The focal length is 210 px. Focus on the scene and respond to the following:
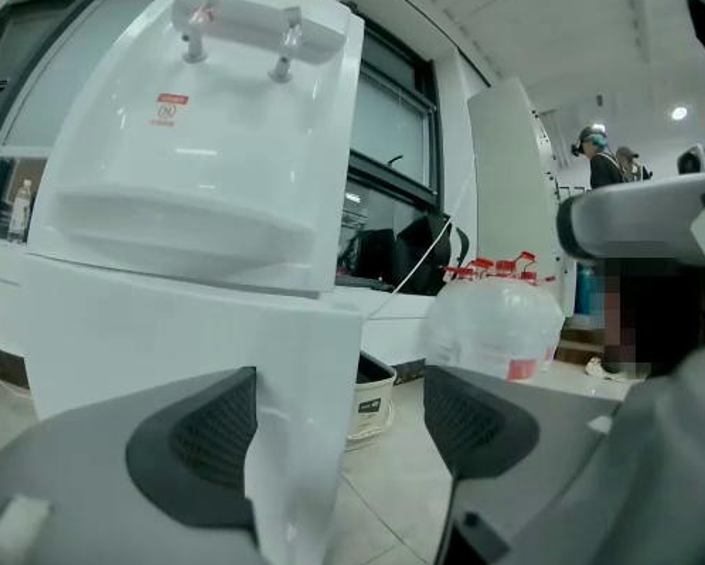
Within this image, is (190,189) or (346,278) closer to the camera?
(190,189)

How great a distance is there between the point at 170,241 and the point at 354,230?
1229 mm

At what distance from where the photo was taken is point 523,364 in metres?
0.473

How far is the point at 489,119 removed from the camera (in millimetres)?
1067

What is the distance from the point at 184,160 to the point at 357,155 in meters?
1.040

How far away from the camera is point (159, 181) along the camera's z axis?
138mm

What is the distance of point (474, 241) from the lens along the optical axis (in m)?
1.167

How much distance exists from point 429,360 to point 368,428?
508mm

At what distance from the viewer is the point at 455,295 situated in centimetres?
77.9

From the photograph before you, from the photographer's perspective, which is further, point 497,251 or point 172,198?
point 497,251

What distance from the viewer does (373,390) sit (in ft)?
1.481

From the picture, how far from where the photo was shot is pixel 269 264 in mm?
165

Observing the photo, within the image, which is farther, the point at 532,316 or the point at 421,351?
the point at 421,351

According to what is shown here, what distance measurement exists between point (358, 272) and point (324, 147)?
1146mm

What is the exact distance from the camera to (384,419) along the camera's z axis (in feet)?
1.592

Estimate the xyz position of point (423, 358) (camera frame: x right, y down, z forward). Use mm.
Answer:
(322, 344, 921)

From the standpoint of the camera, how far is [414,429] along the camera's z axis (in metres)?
0.558

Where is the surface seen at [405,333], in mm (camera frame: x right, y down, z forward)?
(219, 211, 865)

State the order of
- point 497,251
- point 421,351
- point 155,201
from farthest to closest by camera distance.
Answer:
point 497,251 > point 421,351 > point 155,201

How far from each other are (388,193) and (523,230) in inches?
31.70

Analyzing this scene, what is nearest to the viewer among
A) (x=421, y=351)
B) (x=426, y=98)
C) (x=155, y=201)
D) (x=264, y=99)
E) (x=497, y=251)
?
(x=155, y=201)

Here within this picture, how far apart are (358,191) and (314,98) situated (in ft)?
3.550

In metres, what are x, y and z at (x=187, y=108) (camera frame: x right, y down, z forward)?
(-0.164, -0.174, 0.139)
